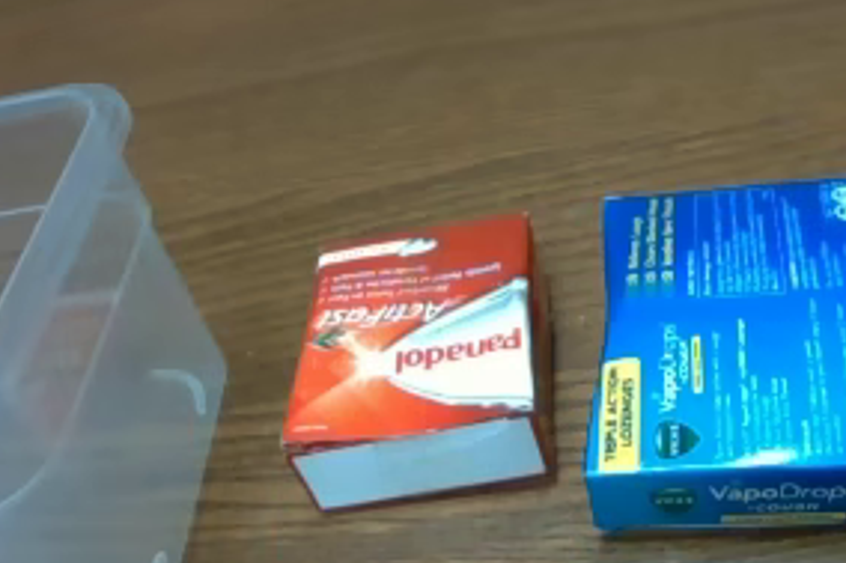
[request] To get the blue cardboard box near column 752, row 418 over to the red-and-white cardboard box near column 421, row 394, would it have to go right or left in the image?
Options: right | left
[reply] left
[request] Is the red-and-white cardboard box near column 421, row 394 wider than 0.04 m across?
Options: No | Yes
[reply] Yes
